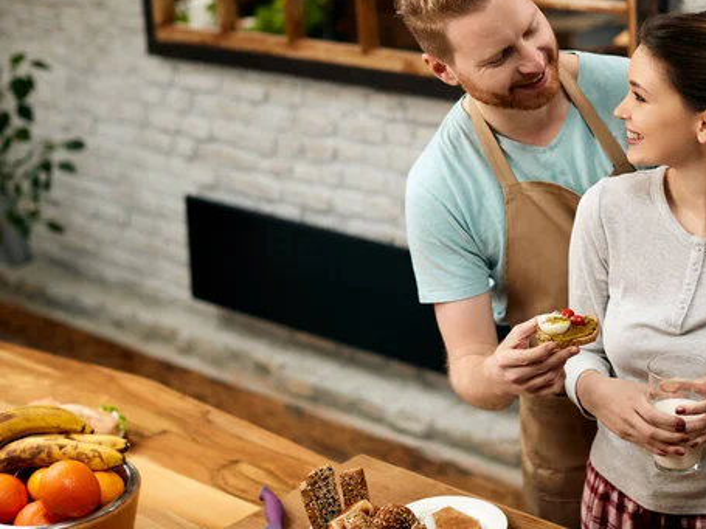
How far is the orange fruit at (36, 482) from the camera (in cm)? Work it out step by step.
Edge pixels: (41, 468), (32, 500)
Actual span ≈ 5.1 cm
Span in the image = √((41 − 32)² + (500 − 468)²) = 33 px
Focal length ≈ 1290 px
Depth = focal length × actual span ÷ span in the image = 1290 × 5.1 ÷ 33 = 199.4 cm
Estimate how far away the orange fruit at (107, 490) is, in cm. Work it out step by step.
Edge pixels: (104, 471), (104, 506)
Actual span ≈ 5.3 cm
Span in the image = 506 − 471 = 35 px
Depth = focal length × actual span ÷ span in the image = 1290 × 5.3 ÷ 35 = 195.3 cm
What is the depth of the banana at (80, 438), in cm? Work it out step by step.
Edge pixels: (24, 437), (129, 447)
Actual span ≈ 17.8 cm
Span in the image = √((129 − 24)² + (447 − 437)²) = 105 px
Depth = focal length × actual span ÷ span in the image = 1290 × 17.8 ÷ 105 = 218.7 cm
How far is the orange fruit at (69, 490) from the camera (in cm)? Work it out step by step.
Edge pixels: (38, 490), (101, 490)
Actual span ≈ 9.1 cm
Span in the image = 101 − 38 = 63 px
Depth = focal length × actual span ÷ span in the image = 1290 × 9.1 ÷ 63 = 186.3 cm
